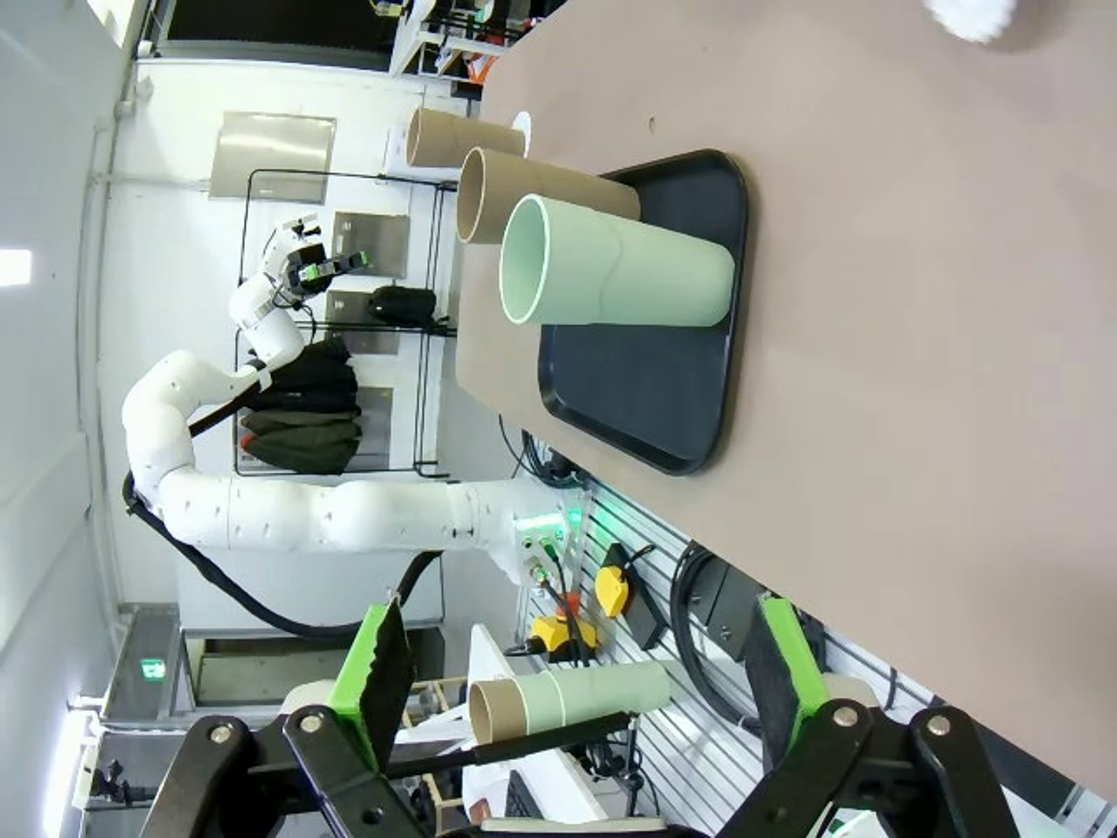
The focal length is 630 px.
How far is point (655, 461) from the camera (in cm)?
52.9
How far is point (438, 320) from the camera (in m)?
4.257
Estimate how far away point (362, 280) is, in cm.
405.6
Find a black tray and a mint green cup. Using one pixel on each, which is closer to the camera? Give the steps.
Black tray: pixel (671, 377), depth ≈ 53.1 cm
Mint green cup: pixel (616, 262), depth ≈ 39.5 cm
Comparison: 39.5 < 53.1
Closer: mint green cup
